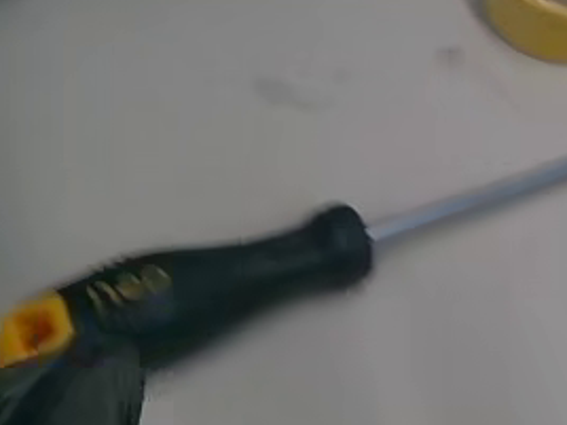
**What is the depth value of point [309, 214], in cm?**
20.1 centimeters

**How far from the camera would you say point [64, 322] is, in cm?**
18.1 centimeters

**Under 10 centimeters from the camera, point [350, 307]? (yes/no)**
no

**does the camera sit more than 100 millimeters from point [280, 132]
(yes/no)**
yes

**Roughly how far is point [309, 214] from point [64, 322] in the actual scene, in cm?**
6.1 centimeters

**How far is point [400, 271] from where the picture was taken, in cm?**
20.7 centimeters

